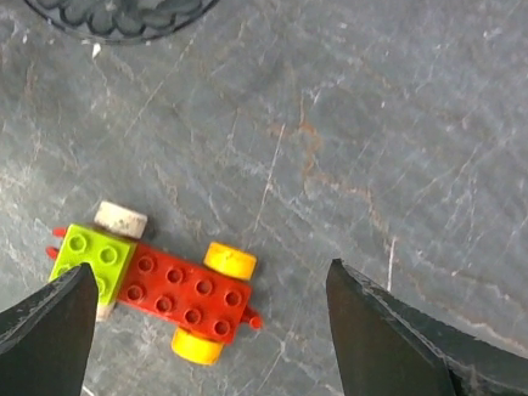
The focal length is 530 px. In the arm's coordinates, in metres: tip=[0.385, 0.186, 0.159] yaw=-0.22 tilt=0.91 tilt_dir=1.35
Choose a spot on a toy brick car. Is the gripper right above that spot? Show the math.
Toy brick car: pixel (172, 288)
Where the gripper would land: (214, 254)
Gap right in the picture: about -0.023 m
Gap up in the picture: about -0.017 m
Picture right, in the arm's axes = (cos(yaw), sin(yaw)) = (cos(-0.22), sin(-0.22)) = (0.976, -0.218)
Picture up, in the arm's axes = (-sin(yaw), cos(yaw)) = (0.218, 0.976)
Move = gap right * picture right + gap up * picture up = -0.023 * (0.976, -0.218) + (-0.017) * (0.218, 0.976) = (-0.026, -0.012) m
Target = tip + move = (0.385, 0.186) + (-0.026, -0.012) = (0.359, 0.174) m
Length of the move = sqrt((-0.026)^2 + (-0.012)^2) = 0.029 m
Lined up (within 0.02 m)? 0.029 >= 0.02, so no
